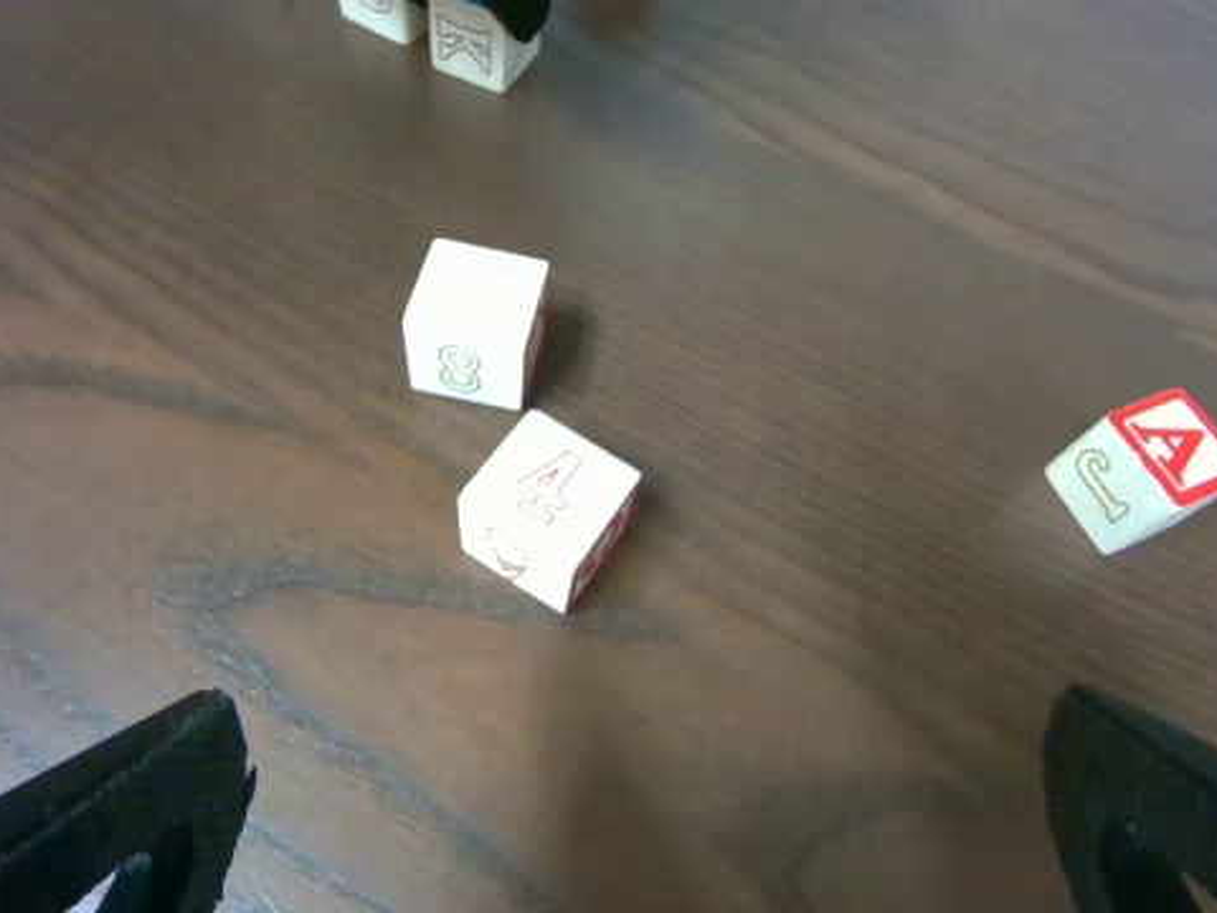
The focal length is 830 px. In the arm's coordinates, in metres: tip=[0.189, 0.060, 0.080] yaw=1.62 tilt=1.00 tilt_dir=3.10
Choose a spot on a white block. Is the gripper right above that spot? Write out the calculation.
White block: pixel (546, 503)
Going straight down, the gripper lands at: (572, 849)
Error right in the picture ≈ -0.010 m
Error up in the picture ≈ 0.063 m
Picture right, in the arm's axes = (cos(yaw), sin(yaw)) = (cos(1.62), sin(1.62)) = (-0.049, 0.999)
Picture up, in the arm's axes = (-sin(yaw), cos(yaw)) = (-0.999, -0.049)
Move = error right × picture right + error up × picture up = -0.010 × (-0.049, 0.999) + 0.063 × (-0.999, -0.049) = (-0.062, -0.013) m
Goal = tip + move = (0.189, 0.060) + (-0.062, -0.013) = (0.127, 0.047) m
Distance to move = √((-0.062)² + (-0.013)²) = 0.063 m
Lined up (within 0.02 m)? 0.063 ≥ 0.02, so no
